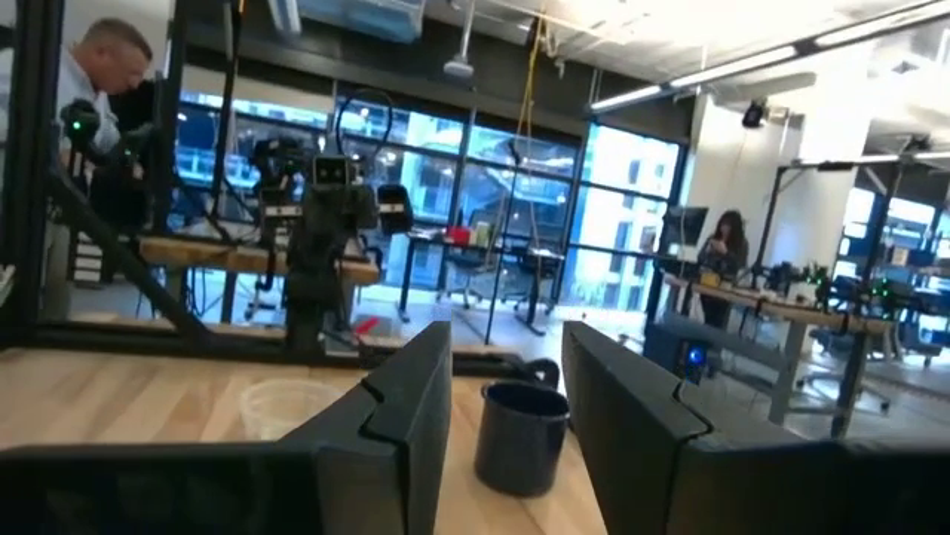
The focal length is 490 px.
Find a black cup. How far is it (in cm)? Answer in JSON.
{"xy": [506, 465], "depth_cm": 48.0}
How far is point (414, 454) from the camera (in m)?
0.066
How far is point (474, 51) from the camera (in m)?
4.714
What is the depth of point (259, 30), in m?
4.193
